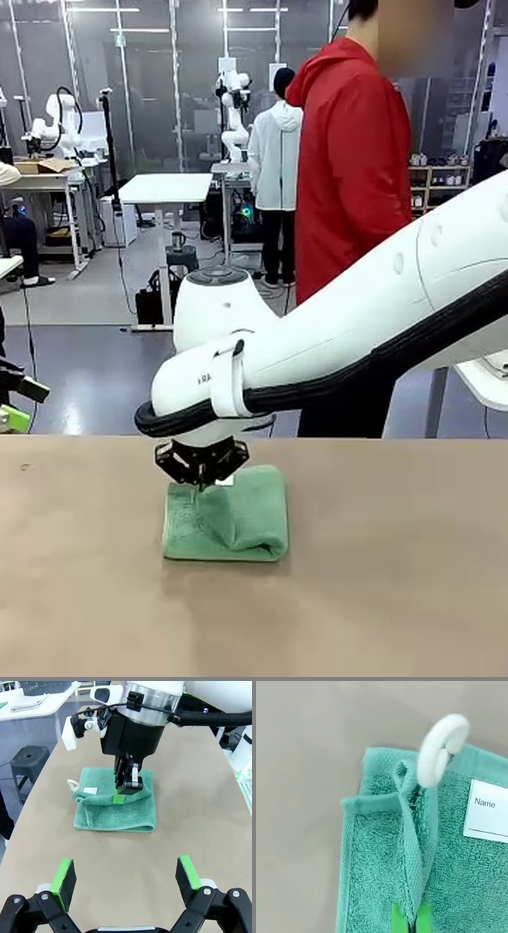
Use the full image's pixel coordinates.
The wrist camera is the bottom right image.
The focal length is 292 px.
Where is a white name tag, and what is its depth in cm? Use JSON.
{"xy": [493, 811], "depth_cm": 16.5}
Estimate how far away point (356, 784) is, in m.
0.187
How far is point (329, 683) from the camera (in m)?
0.174
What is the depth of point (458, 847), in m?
0.163
